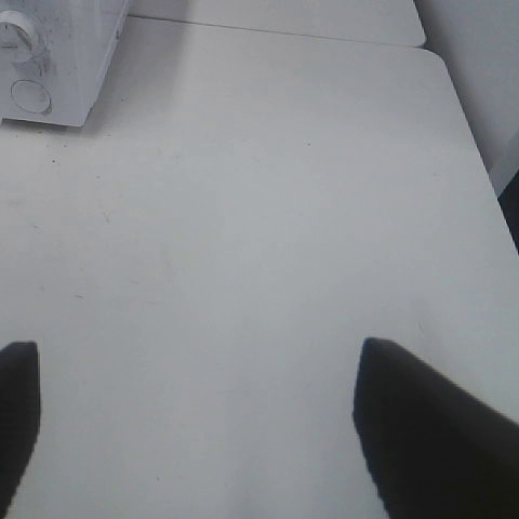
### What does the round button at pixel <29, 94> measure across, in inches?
1.4 inches, roughly.

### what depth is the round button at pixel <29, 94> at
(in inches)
Roughly 19.3 inches from the viewpoint.

